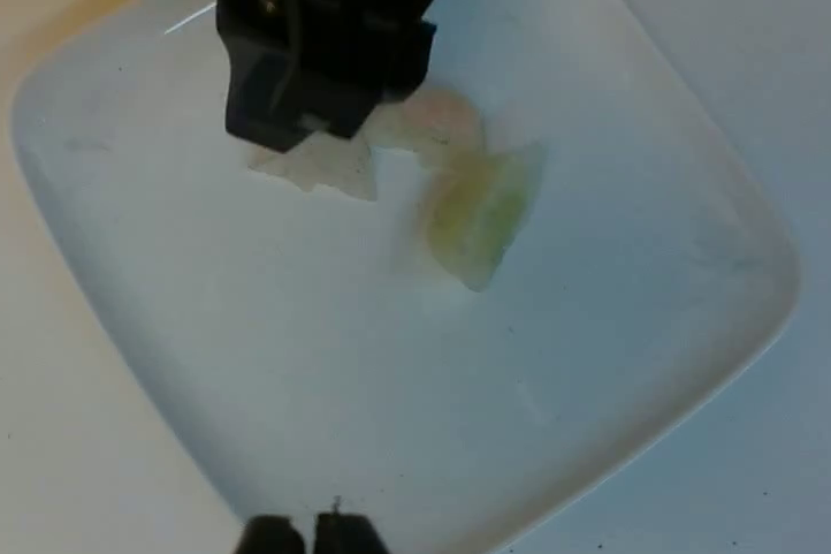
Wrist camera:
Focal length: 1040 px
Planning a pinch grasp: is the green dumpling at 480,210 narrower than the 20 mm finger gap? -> No.
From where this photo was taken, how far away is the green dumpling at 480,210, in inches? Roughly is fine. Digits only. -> 15
